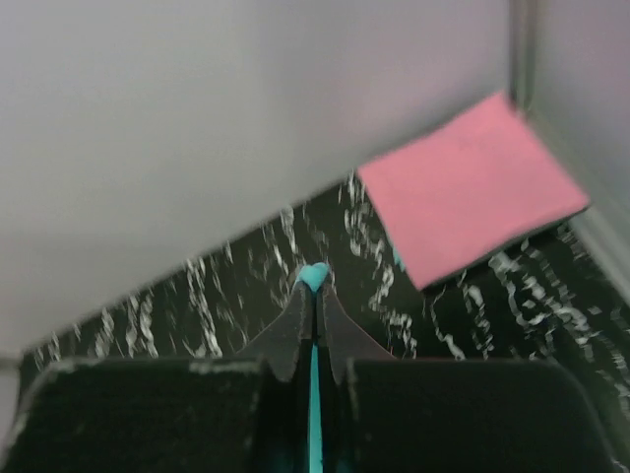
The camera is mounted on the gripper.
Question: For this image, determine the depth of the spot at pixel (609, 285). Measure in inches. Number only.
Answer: 18.7

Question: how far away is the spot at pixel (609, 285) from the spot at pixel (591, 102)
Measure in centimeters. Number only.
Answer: 22.3

